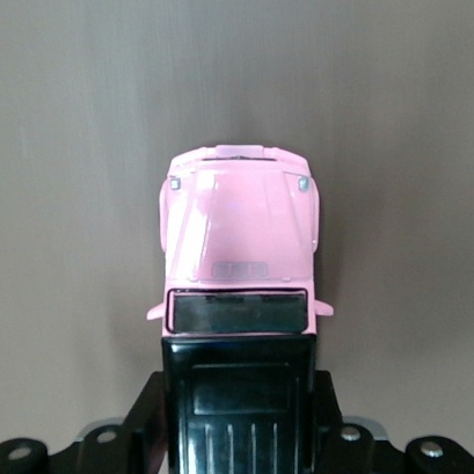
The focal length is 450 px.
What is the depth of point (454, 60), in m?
0.155
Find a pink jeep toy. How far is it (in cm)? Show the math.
Pixel: (237, 204)
Opposite edges: (236, 146), (240, 334)
Size in the image = √((240 - 236)² + (334 - 146)²) = 188 px
Real size ≈ 5.7 cm
Distance = focal length · real size / size in the image = 450 · 5.7 / 188 = 13.6 cm
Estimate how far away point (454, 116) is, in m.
0.159
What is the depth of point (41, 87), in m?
0.153
